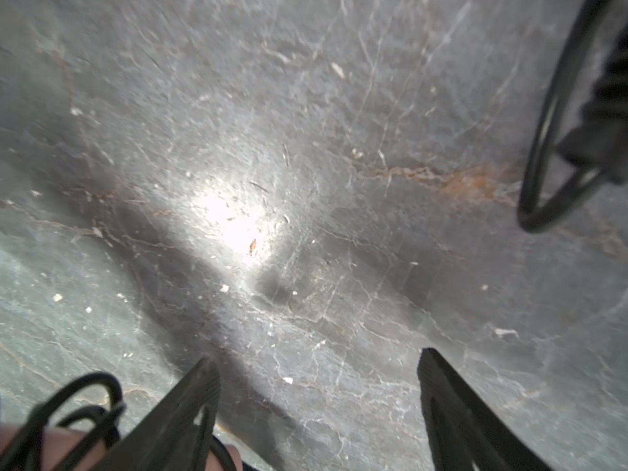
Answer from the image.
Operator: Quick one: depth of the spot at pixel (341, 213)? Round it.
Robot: about 10 cm
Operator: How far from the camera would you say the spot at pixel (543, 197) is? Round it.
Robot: about 8 cm
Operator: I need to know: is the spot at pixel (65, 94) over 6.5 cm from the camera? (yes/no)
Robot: yes
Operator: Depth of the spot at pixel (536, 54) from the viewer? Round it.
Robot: about 7 cm
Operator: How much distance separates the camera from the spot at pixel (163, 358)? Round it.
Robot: about 14 cm
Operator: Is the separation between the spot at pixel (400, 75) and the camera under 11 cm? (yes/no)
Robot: yes
